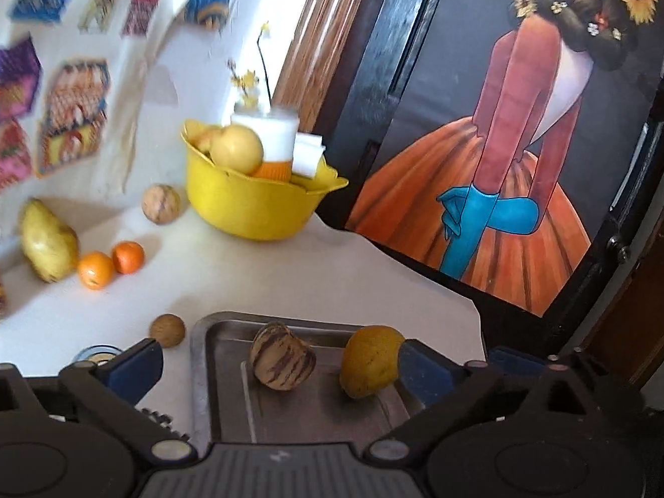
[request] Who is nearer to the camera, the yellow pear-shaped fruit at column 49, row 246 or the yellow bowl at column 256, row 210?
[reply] The yellow pear-shaped fruit
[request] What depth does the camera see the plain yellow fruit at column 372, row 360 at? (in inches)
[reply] About 11.0 in
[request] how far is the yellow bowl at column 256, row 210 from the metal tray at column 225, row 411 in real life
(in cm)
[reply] About 22.7 cm
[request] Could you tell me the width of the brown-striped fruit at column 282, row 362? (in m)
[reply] About 0.049 m
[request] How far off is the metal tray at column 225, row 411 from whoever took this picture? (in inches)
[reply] About 9.6 in
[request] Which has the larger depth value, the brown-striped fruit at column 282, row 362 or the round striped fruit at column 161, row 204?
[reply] The round striped fruit
